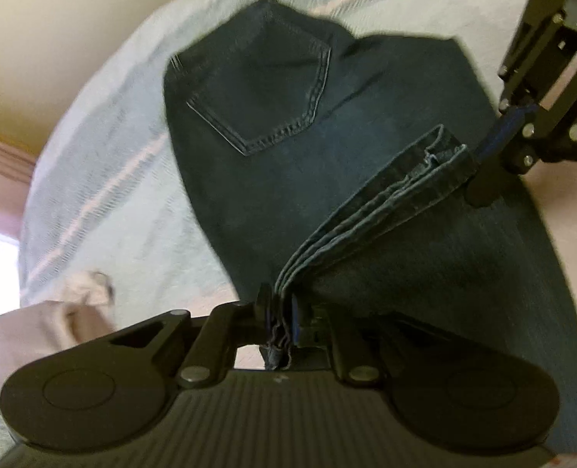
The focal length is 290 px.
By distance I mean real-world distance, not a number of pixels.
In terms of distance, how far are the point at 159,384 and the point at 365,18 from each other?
308mm

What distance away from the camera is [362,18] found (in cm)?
21.4

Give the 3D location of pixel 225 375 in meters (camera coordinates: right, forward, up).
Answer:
(-0.016, 0.067, -0.037)

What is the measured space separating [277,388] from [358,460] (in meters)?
0.03

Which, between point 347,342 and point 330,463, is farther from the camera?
point 347,342

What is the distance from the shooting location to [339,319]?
9.5 cm

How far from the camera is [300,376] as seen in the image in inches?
2.60

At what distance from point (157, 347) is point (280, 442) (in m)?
0.05

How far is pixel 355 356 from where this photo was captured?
73 millimetres

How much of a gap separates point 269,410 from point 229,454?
0.01 m

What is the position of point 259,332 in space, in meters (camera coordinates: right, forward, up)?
(-0.011, 0.107, -0.038)

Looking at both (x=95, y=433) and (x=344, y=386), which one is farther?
(x=344, y=386)

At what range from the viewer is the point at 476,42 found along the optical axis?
0.528 ft

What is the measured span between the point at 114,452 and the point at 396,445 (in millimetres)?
55

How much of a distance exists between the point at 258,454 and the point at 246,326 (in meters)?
0.06

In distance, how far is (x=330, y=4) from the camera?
0.780 ft

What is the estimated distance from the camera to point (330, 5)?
23.7 cm

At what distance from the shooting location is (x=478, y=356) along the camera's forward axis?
6.3 cm

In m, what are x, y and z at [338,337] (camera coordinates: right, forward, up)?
(0.015, 0.084, -0.032)

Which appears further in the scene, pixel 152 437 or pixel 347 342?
pixel 347 342

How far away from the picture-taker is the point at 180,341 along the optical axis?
8.5cm
